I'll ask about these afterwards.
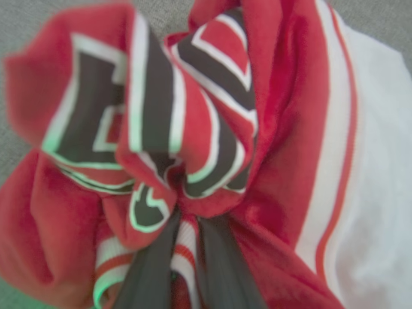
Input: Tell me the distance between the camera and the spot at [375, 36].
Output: 116 millimeters
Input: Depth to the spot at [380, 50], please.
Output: 115 millimeters
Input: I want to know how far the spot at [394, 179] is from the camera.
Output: 110 millimeters
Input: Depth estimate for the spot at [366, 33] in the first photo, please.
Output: 116 millimeters
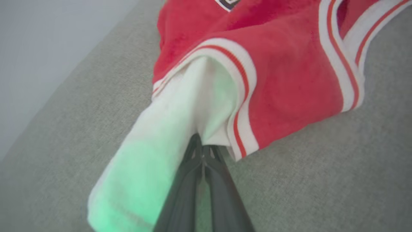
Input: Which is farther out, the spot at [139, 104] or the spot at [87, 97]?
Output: The spot at [87, 97]
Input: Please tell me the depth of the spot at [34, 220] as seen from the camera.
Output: 151 millimeters
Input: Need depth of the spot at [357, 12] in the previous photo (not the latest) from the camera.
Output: 117 millimeters
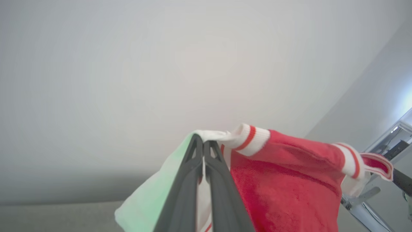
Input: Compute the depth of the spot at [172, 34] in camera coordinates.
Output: 250 millimeters
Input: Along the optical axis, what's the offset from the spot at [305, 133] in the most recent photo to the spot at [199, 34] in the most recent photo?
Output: -278 millimeters
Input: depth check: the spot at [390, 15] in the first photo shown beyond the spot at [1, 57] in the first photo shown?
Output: Yes
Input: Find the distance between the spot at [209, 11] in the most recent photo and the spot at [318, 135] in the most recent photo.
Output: 576 millimeters
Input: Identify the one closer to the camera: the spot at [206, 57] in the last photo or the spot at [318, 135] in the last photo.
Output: The spot at [206, 57] in the last photo
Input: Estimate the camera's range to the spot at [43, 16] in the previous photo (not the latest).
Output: 276 millimeters
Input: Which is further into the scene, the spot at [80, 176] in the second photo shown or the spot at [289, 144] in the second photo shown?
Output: The spot at [80, 176] in the second photo shown
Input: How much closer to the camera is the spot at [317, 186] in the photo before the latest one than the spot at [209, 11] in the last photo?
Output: 135 millimeters
